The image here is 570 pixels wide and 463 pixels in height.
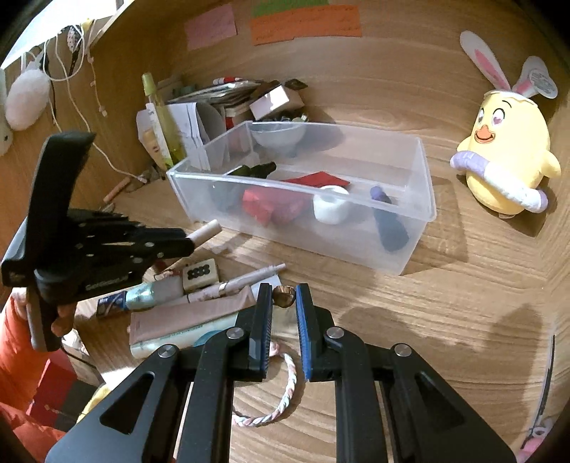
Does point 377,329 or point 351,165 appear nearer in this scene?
point 377,329

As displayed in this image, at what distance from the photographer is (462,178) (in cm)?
26.4

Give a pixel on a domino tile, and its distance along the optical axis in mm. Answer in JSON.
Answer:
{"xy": [199, 272], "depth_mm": 190}

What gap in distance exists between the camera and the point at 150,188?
14.82 inches

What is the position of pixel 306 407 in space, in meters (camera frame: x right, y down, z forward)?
(0.017, 0.114, 0.113)

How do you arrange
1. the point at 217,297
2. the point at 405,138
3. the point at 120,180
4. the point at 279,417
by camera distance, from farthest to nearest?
the point at 120,180 → the point at 405,138 → the point at 217,297 → the point at 279,417

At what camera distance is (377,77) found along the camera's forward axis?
0.269 m

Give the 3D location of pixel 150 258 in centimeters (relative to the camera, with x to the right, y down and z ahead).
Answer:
(-10.1, 1.7, 14.9)

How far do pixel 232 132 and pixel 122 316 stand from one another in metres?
0.277

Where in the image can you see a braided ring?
(281,402)

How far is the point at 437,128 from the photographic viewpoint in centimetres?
27.3

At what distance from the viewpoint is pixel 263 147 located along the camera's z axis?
327 millimetres

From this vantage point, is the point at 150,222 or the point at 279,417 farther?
the point at 150,222

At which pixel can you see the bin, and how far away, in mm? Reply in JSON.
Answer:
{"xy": [402, 245], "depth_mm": 149}

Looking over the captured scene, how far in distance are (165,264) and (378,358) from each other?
19.0cm

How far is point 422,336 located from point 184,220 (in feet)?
0.987

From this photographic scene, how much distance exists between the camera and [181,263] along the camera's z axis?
8.63 inches

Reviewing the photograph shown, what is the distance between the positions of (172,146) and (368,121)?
1.196ft

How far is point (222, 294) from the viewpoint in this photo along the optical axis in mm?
182

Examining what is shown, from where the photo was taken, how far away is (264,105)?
1.064ft
